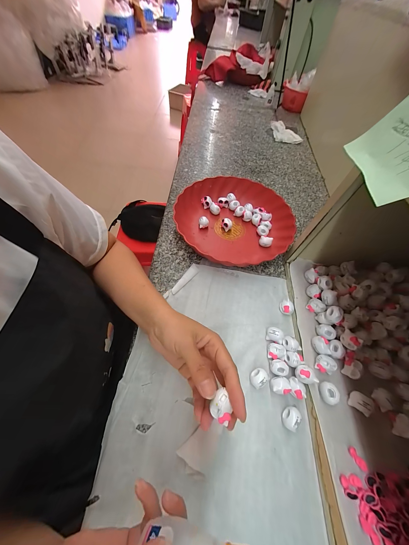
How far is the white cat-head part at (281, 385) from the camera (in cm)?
24.9
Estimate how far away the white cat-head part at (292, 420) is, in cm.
23.4
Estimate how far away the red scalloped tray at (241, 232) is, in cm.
39.6
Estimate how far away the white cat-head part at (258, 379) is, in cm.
25.3
